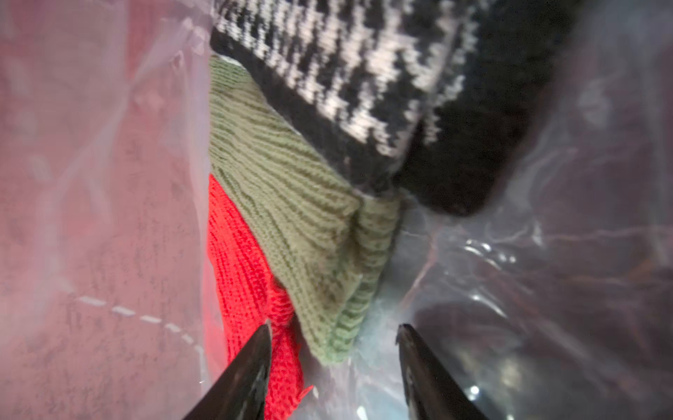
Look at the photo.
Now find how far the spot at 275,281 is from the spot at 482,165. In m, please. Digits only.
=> 0.133
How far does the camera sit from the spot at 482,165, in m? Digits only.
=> 0.068
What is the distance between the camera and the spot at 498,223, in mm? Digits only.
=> 69
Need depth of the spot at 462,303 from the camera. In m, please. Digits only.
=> 0.079
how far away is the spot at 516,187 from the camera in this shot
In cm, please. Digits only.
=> 6.4
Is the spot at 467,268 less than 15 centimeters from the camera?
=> yes
